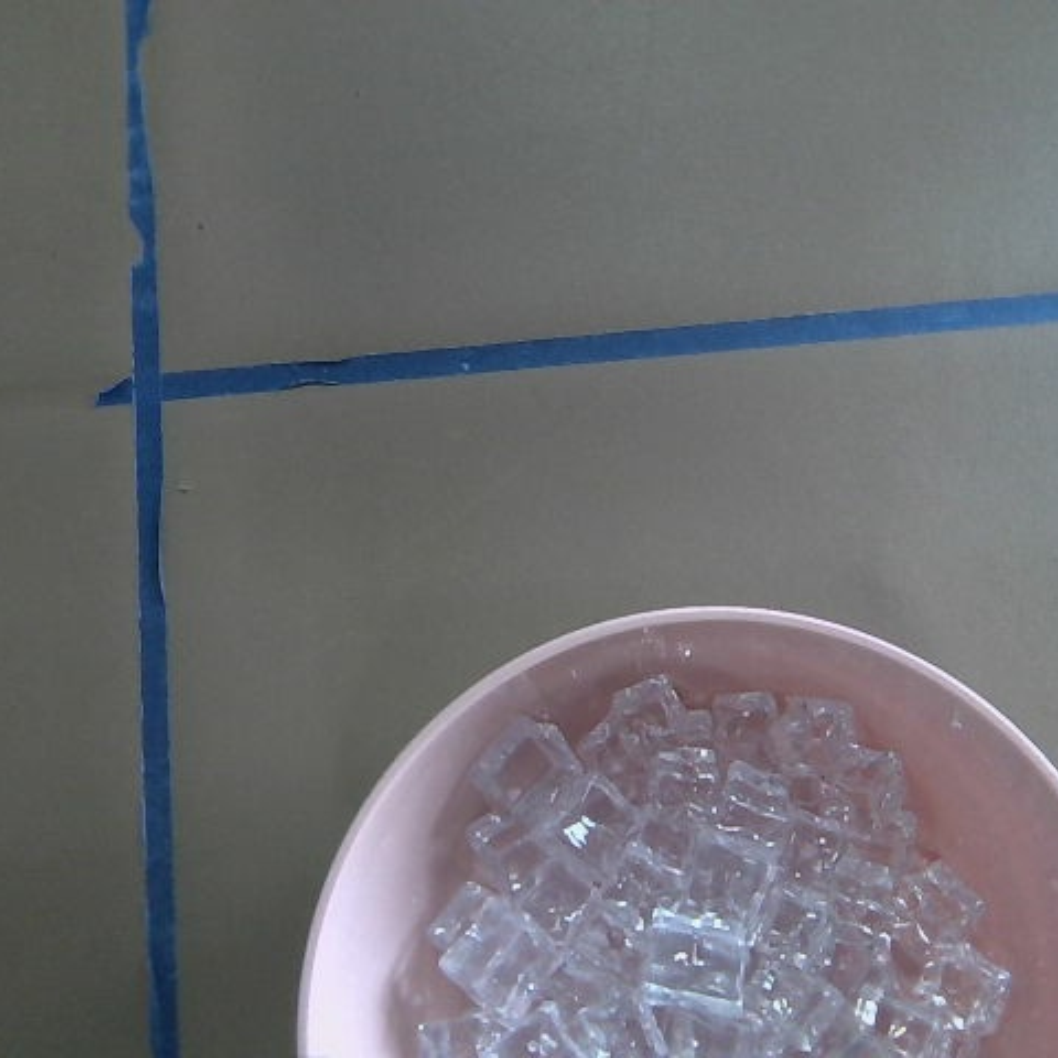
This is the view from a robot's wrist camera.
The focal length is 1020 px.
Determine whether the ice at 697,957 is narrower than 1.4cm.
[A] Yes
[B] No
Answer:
B
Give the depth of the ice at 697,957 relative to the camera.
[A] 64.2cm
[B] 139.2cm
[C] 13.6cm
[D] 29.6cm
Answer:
D
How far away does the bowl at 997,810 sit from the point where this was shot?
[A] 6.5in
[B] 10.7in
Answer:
B
